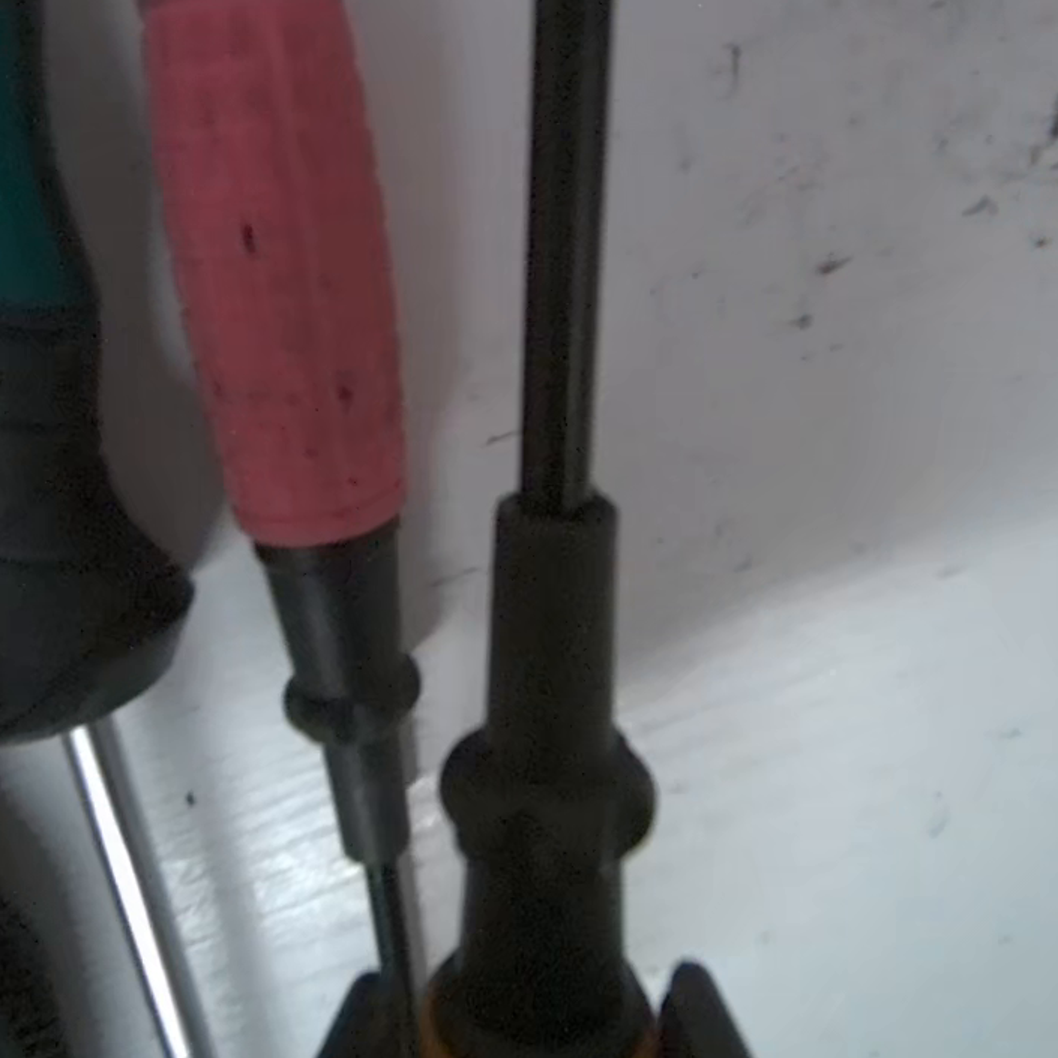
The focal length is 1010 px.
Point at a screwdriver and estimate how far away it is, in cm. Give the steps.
Pixel: (276, 231)
Edges: (226, 478), (403, 447)
Apparent size = sqrt((403 - 226)^2 + (478 - 447)^2) = 180 px
Real size: about 1.8 cm
Distance from the camera = focal length * real size / apparent size = 1010 * 1.8 / 180 = 10.1 cm
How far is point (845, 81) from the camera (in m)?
0.114
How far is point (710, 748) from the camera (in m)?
0.132
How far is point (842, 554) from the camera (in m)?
0.126
